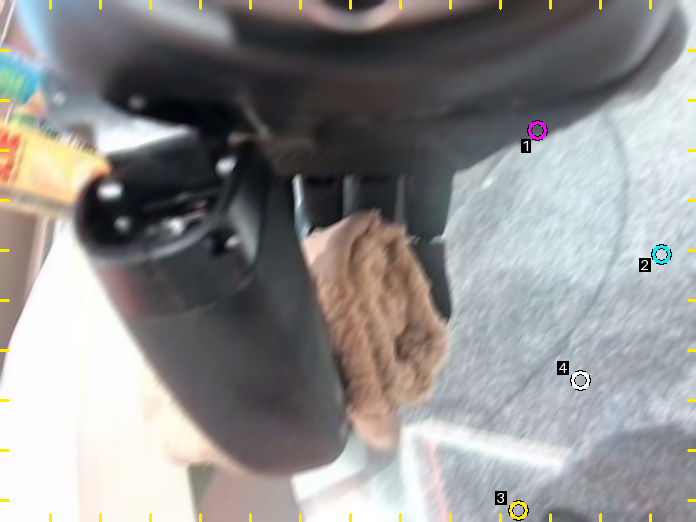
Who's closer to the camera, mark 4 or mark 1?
Mark 1 is closer.
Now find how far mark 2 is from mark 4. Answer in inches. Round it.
~7 inches
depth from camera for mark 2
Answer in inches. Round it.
I'd say 15 inches.
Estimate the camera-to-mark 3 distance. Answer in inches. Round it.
The depth is 16 inches.
